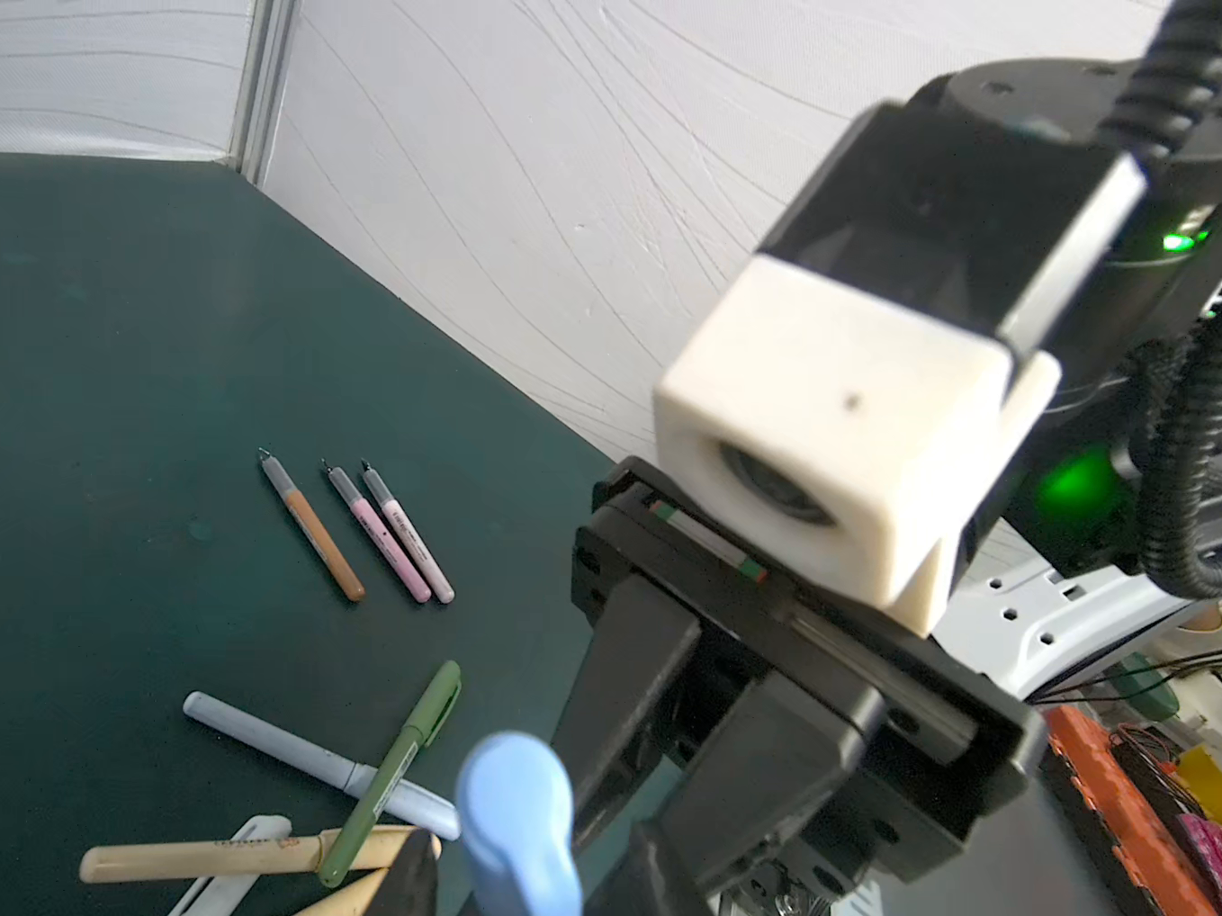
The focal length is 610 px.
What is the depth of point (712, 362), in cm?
6.8
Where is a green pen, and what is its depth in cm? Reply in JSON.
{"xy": [437, 699], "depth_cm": 32.6}
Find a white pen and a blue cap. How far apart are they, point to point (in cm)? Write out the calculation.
White pen: pixel (408, 534), depth ≈ 40.9 cm
Blue cap: pixel (516, 789), depth ≈ 6.9 cm
Difference across the image ≈ 8.3 cm
Depth difference = 40.9 - 6.9 = 34.0 cm
Total distance = sqrt(difference across the image^2 + depth difference^2) = sqrt(8.3^2 + 34.0^2) = 35.0 cm
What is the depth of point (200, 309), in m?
0.48
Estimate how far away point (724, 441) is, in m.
0.07
